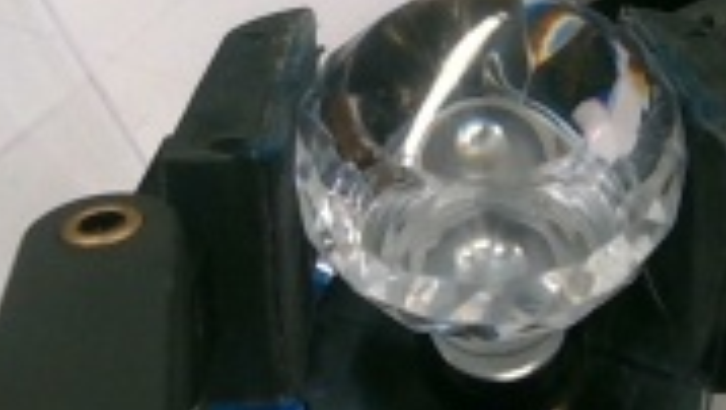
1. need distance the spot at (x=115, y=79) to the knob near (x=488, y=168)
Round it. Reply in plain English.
The distance of the spot at (x=115, y=79) from the knob near (x=488, y=168) is about 29 centimeters.
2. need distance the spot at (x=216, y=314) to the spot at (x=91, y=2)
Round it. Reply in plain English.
The distance of the spot at (x=216, y=314) from the spot at (x=91, y=2) is about 33 centimeters.
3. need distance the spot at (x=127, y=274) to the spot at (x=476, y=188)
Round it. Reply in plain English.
The distance of the spot at (x=127, y=274) from the spot at (x=476, y=188) is about 3 centimeters.
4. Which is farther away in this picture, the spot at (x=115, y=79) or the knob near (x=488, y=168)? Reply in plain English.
In terms of distance to the camera, between the spot at (x=115, y=79) and the knob near (x=488, y=168) the larger belongs to the spot at (x=115, y=79).
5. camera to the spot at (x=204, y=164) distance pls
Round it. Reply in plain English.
From the viewpoint of this photo, the spot at (x=204, y=164) is 8 centimeters away.
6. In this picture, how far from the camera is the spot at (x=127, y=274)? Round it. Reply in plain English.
The camera sees the spot at (x=127, y=274) at a depth of 7 centimeters.
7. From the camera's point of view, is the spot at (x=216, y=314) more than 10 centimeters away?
Nope
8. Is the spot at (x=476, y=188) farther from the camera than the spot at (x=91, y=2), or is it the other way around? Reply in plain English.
Between the spot at (x=91, y=2) and the spot at (x=476, y=188), the one that lies farther from the camera is the spot at (x=91, y=2).
